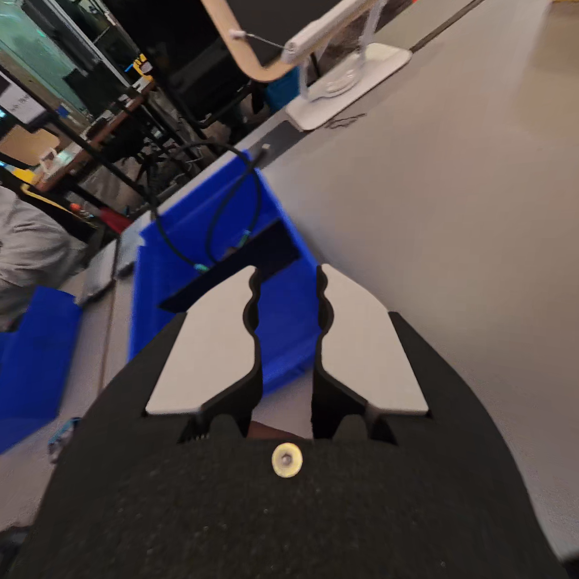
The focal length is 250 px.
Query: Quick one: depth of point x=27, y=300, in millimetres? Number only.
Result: 823
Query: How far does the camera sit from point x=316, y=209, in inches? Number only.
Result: 14.9
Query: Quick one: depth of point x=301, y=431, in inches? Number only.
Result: 9.6
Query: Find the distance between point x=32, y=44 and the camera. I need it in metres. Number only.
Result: 4.099
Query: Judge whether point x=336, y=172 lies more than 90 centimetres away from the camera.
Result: no
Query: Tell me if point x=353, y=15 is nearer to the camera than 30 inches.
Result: yes
